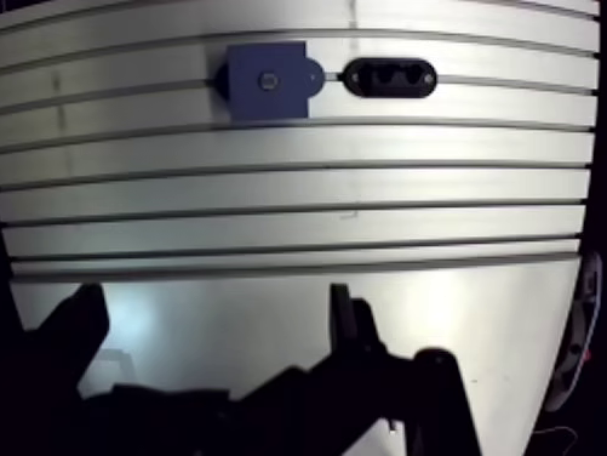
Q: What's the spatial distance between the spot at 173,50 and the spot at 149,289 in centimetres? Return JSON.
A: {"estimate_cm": 28.8}
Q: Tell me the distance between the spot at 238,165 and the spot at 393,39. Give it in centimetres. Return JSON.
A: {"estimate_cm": 22.6}
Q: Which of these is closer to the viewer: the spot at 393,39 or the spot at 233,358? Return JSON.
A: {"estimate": "spot at 393,39"}
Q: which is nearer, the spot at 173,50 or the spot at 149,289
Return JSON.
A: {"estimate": "spot at 173,50"}
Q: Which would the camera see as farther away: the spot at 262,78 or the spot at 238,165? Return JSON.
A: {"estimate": "spot at 238,165"}
